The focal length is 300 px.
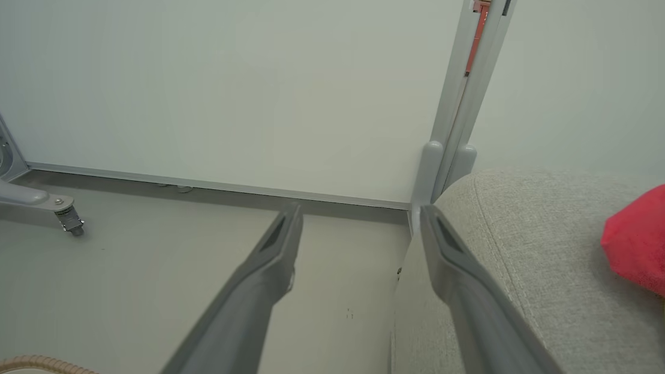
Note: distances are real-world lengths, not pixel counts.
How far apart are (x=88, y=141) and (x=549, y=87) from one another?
0.941 meters

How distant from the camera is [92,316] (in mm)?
489

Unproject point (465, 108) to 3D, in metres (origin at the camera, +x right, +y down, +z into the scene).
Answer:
(0.247, -0.145, 0.532)

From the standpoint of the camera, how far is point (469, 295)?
0.230 ft

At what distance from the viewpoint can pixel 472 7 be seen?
0.450 metres

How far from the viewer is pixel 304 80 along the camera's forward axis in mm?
542

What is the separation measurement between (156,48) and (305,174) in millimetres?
359

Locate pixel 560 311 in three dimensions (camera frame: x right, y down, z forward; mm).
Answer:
(126, 69, 151)

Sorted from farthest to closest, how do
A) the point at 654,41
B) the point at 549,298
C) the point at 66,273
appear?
the point at 66,273 > the point at 654,41 > the point at 549,298

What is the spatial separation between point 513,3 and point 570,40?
119mm

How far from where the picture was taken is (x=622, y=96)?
0.482 m

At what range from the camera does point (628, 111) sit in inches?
19.39

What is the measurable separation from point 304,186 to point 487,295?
1.991 feet

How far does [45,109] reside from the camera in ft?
2.075

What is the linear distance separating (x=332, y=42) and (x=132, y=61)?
0.377m

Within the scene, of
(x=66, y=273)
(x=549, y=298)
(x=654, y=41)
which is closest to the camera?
(x=549, y=298)

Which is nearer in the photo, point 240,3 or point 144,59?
point 240,3

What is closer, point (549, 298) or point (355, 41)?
point (549, 298)

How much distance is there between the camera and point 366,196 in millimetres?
663

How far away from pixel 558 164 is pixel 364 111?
0.408m

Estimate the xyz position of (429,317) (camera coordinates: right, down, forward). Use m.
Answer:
(0.077, 0.103, 0.227)

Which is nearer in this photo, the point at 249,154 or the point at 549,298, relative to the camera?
the point at 549,298

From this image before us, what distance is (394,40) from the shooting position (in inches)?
19.23
